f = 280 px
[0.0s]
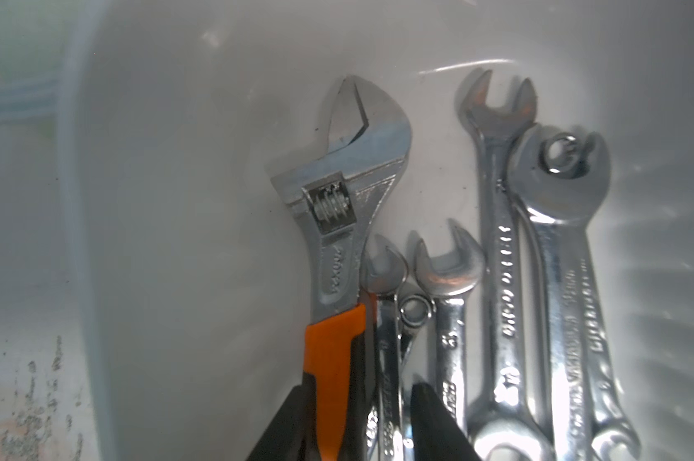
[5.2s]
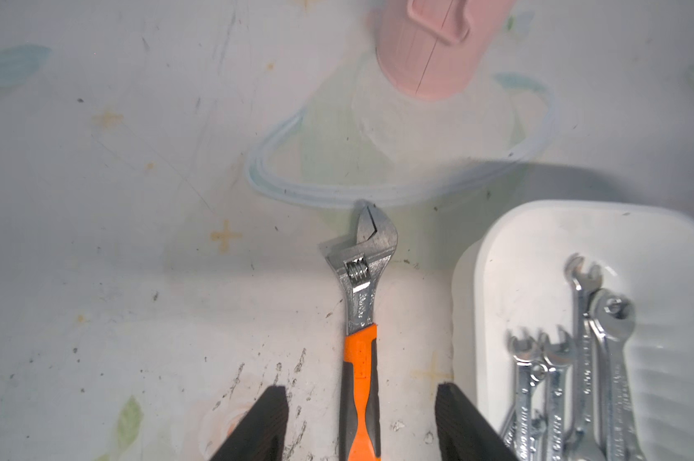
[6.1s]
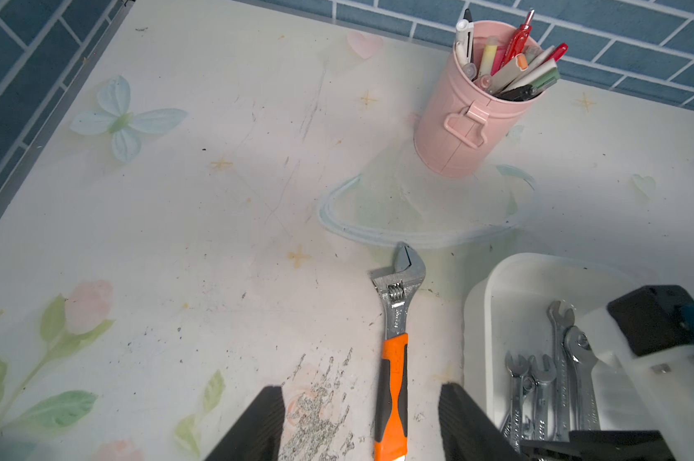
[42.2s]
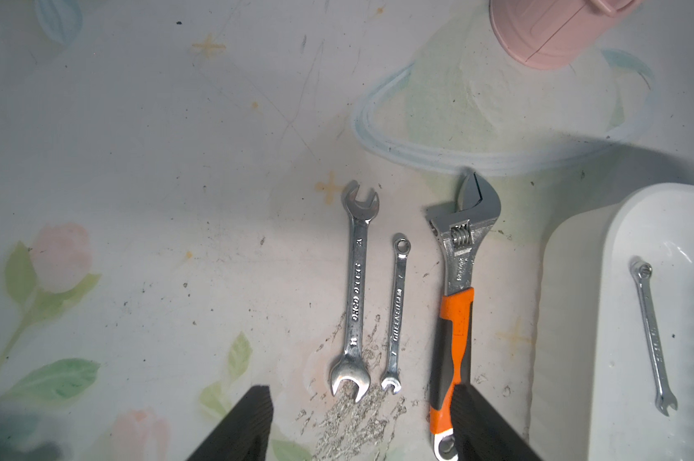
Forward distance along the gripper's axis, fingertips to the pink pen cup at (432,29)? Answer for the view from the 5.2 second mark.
Depth-wise, along the approach, the pink pen cup at (432,29) lies in front of the fingers by 15.1 centimetres.
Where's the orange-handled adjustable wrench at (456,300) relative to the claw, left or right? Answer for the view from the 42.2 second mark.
Relative to my fingers, the orange-handled adjustable wrench at (456,300) is on my right.
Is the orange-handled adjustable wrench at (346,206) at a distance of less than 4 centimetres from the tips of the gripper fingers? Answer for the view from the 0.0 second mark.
No.
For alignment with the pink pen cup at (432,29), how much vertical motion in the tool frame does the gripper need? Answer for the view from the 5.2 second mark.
In the wrist camera image, the vertical offset of the pink pen cup at (432,29) from the gripper's pointing line is 11.4 centimetres up.
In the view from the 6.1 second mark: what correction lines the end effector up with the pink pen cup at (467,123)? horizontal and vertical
The sideways and vertical offset from the gripper's axis to the pink pen cup at (467,123) is 10.2 centimetres right and 5.1 centimetres up.
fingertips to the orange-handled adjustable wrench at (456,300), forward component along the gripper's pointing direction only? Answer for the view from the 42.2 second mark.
Along the gripper's pointing direction, the orange-handled adjustable wrench at (456,300) lies ahead of the fingertips by 10.0 centimetres.
